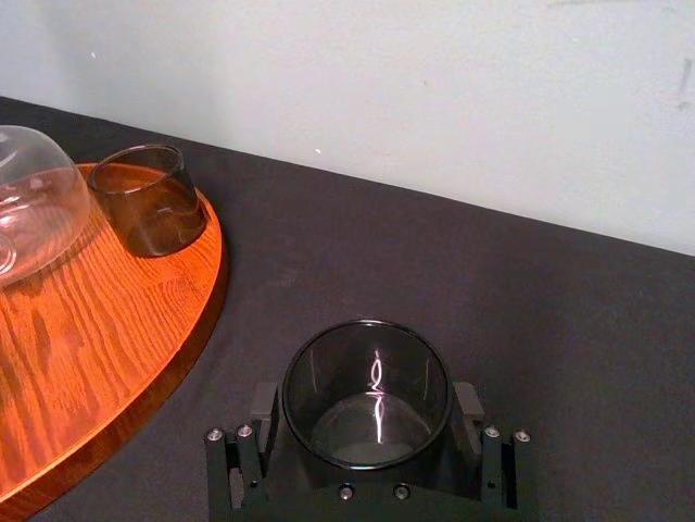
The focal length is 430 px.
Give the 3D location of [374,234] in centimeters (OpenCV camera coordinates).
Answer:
(1.8, -2.5, 32.6)

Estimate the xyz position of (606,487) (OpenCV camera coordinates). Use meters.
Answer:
(0.111, 0.095, 0.183)

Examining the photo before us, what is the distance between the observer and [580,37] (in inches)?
9.87

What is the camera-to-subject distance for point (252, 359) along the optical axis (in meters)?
0.25

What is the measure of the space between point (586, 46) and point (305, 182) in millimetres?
234

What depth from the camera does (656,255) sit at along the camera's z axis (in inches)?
11.22

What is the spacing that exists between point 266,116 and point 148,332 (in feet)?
0.79

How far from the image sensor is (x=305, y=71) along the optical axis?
14.06 inches

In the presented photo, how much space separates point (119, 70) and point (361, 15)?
31.7 centimetres

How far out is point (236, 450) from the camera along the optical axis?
151mm

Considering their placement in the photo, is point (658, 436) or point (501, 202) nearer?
point (658, 436)

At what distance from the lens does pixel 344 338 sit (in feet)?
0.63

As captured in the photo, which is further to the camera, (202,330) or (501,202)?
(501,202)

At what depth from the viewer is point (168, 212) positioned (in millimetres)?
302

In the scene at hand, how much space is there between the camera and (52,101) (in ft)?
1.93

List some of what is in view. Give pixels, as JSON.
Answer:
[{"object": "glass", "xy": [367, 380]}]

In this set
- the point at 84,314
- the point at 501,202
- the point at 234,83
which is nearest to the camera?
the point at 84,314
